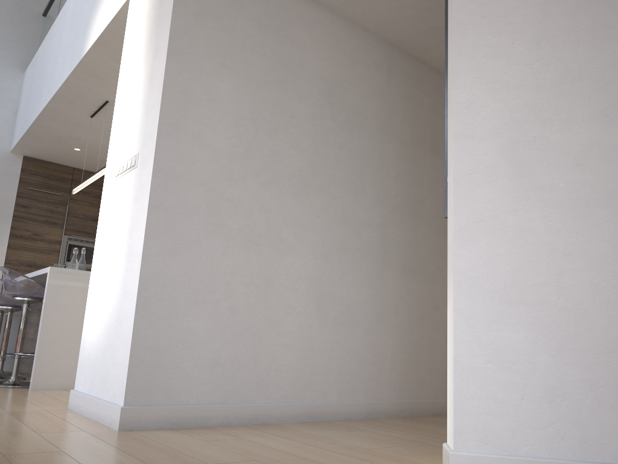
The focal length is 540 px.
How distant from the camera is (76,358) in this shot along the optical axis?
385 cm

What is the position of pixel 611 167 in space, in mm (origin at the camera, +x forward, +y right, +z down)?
(1823, 1029, -219)

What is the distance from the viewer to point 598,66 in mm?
1905

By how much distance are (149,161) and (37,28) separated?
18.4ft

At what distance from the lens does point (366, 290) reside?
329 centimetres

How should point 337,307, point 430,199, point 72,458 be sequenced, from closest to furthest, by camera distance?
point 72,458, point 337,307, point 430,199

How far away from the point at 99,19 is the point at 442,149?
2.72 meters

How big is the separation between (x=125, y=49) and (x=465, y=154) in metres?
2.31

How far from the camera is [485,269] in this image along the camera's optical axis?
1.80 metres

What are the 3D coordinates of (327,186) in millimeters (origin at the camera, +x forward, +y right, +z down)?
(3204, 110, -273)

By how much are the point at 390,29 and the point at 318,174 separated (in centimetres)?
120

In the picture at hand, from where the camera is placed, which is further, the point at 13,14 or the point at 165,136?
the point at 13,14

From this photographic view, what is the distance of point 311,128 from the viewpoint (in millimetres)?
3186

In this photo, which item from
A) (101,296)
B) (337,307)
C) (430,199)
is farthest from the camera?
(430,199)

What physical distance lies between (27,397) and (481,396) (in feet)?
9.07

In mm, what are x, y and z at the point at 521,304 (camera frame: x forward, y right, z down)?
(1762, 698, 237)

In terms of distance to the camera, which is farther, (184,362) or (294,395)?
(294,395)

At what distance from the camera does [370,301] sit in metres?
3.30

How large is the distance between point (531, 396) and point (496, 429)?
153mm

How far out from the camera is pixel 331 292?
3117 mm

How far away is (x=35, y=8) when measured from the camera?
22.7ft

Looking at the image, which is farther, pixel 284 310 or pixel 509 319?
pixel 284 310

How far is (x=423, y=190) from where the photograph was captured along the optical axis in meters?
3.76
